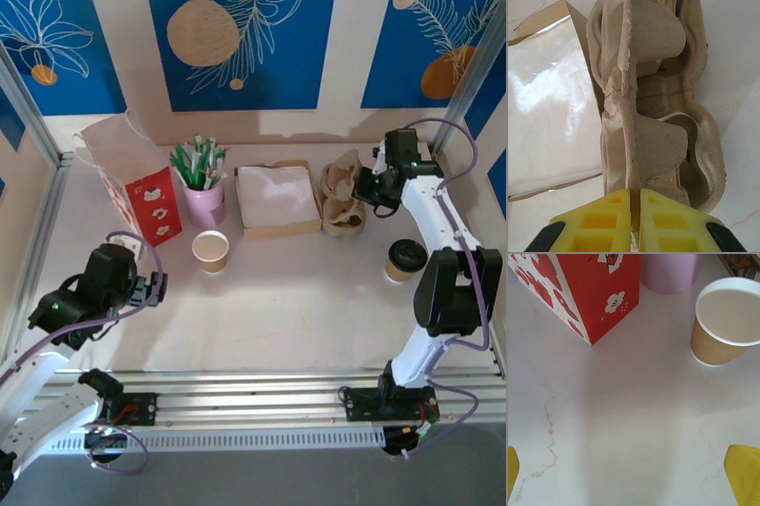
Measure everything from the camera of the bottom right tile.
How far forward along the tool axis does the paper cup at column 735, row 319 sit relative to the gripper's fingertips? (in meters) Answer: 0.208
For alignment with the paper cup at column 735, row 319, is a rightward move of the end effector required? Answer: Yes.
